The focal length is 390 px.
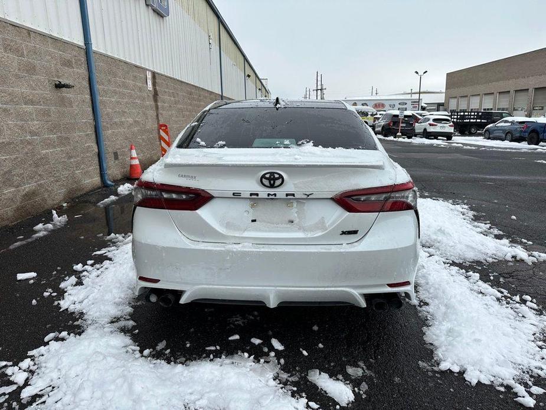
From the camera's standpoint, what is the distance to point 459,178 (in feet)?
32.9

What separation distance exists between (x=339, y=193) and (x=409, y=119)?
90.3 ft

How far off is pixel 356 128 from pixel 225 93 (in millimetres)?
22775

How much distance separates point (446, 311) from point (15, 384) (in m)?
2.99

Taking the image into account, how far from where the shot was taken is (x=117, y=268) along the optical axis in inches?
153

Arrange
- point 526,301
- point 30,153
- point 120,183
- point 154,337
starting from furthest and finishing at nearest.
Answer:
point 120,183 → point 30,153 → point 526,301 → point 154,337

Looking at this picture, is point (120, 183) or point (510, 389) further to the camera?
point (120, 183)

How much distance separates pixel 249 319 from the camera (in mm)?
3039

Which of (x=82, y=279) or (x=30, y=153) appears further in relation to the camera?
(x=30, y=153)

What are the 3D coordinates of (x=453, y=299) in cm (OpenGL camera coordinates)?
(149, -78, -325)

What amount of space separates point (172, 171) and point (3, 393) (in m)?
1.58

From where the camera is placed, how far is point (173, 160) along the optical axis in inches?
100

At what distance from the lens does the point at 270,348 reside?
8.76 ft

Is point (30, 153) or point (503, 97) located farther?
point (503, 97)

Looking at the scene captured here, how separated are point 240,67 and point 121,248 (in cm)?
3057

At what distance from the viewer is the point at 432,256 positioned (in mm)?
4273

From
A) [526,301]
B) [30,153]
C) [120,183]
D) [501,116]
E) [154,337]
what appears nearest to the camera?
[154,337]

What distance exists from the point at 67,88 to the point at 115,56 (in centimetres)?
233

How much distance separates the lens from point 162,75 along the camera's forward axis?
11.9m

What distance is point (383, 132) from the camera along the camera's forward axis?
2961 cm

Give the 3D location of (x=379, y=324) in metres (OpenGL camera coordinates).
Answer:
(0.81, -0.91, -3.00)

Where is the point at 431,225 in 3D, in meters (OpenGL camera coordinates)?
(2.12, -0.28, -5.27)

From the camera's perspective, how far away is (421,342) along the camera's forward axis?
2727mm
